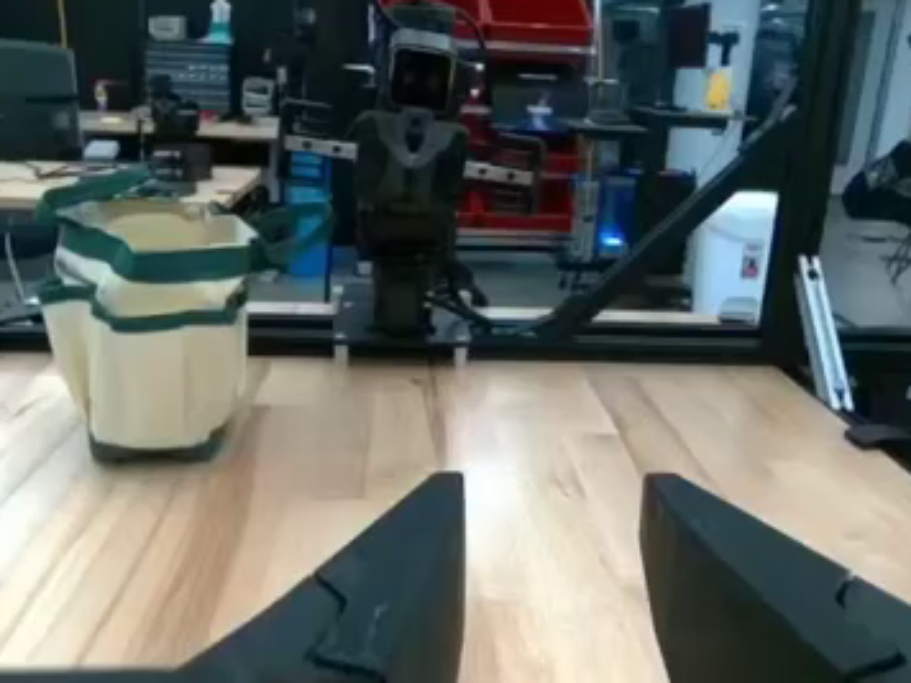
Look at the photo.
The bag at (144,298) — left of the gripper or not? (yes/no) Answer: Yes.
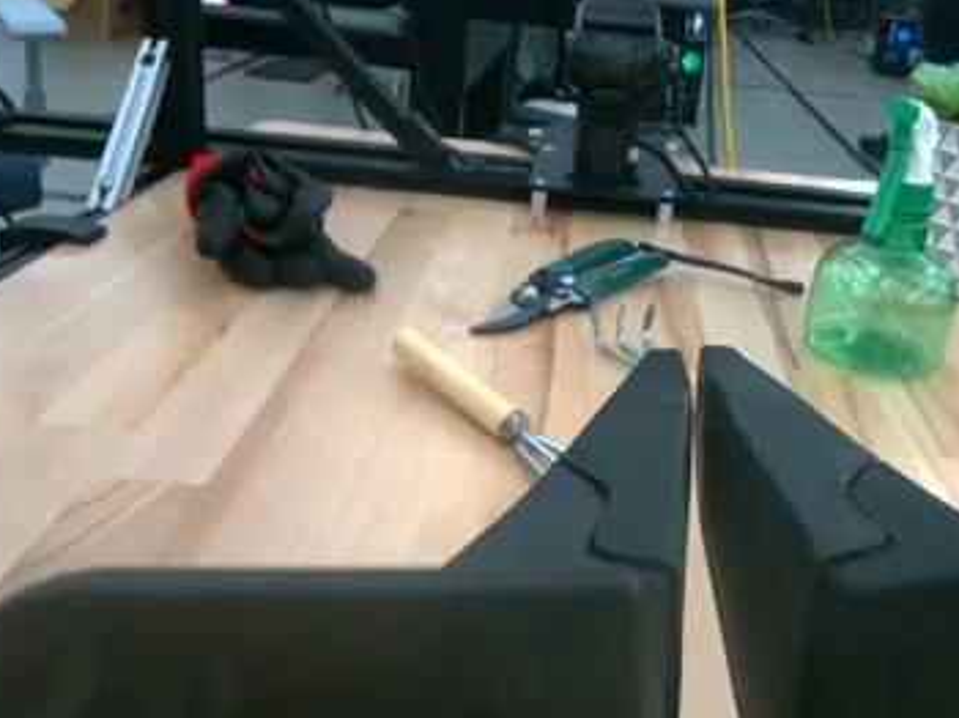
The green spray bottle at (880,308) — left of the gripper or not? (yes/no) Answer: No.
